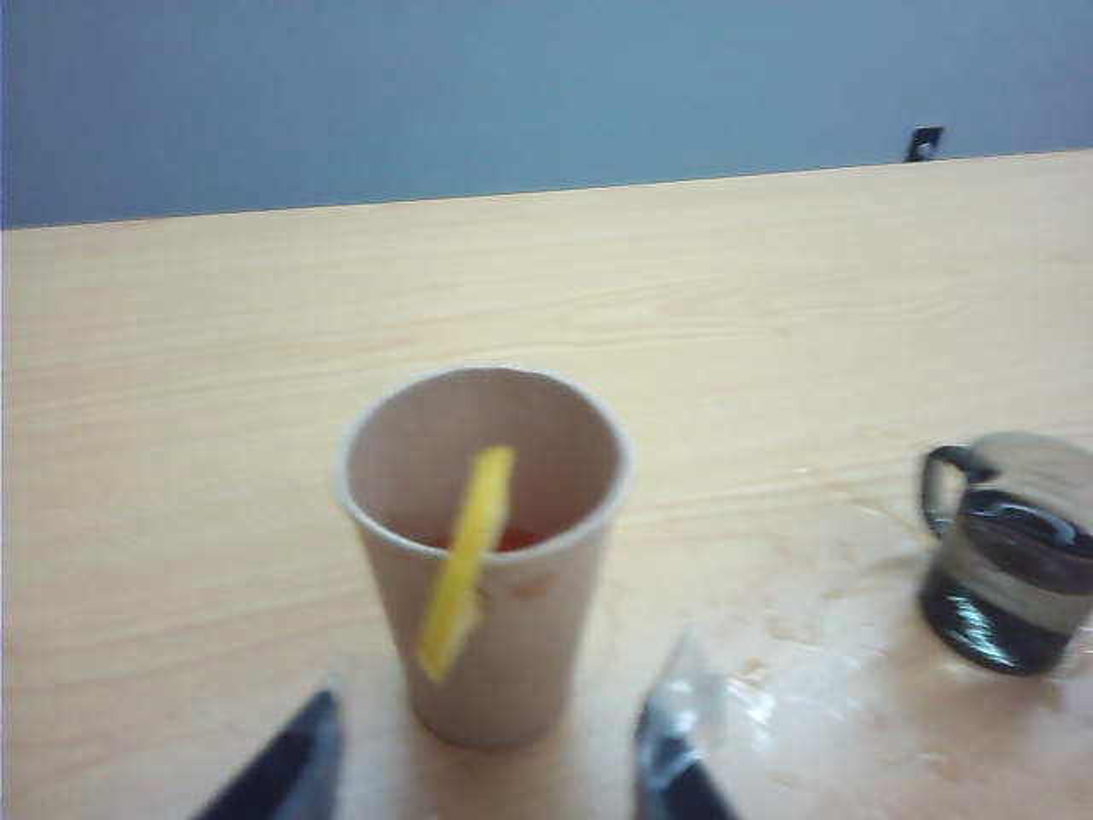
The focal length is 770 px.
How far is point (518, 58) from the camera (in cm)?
150.9
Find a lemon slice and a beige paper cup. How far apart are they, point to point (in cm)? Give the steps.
Lemon slice: at (453, 614), depth ≈ 14.1 cm
Beige paper cup: at (407, 448), depth ≈ 22.0 cm
Gap in the image plane ≈ 3.6 cm
Depth gap = 22.0 - 14.1 = 7.9 cm
Distance = √(gap in the image plane² + depth gap²) = √(3.6² + 7.9²) = 8.7 cm
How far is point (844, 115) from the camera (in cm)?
193.2
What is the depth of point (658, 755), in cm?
8.6
